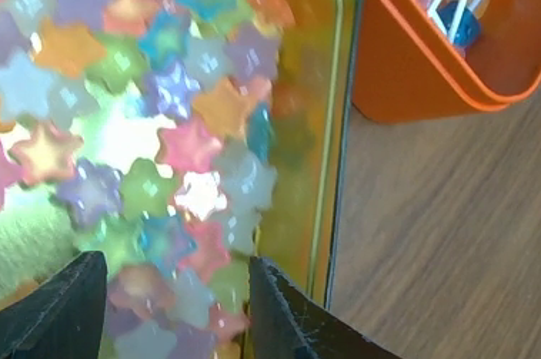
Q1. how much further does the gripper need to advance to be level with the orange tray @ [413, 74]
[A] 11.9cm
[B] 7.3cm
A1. [B] 7.3cm

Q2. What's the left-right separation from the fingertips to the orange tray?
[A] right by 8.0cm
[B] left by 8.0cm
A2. [A] right by 8.0cm

